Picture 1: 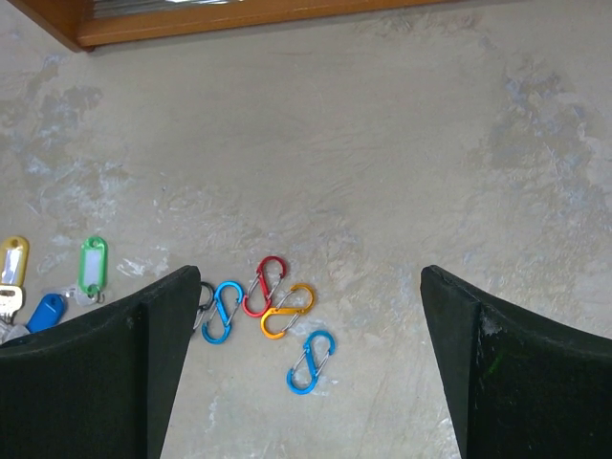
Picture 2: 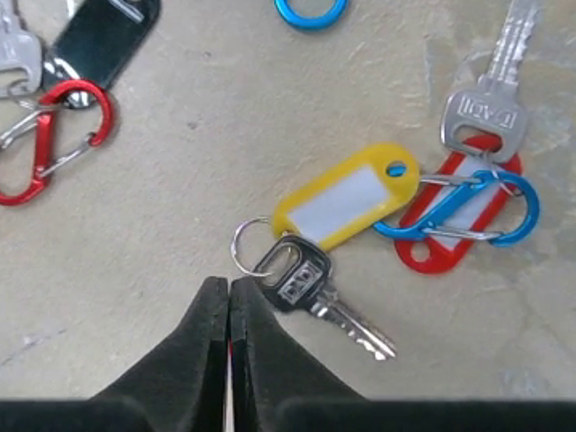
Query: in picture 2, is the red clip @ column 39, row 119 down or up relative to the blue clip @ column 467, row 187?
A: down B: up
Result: B
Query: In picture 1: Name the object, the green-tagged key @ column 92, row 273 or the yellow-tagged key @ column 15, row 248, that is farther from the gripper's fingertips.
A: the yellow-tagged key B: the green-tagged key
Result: A
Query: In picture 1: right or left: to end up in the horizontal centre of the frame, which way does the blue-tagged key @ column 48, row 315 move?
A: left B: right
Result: B
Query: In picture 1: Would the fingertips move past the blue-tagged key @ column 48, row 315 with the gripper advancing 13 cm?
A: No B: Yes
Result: B
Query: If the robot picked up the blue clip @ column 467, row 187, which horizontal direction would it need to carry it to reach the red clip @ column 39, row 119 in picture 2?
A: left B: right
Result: A
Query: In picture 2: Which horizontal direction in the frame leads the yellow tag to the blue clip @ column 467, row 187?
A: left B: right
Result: B
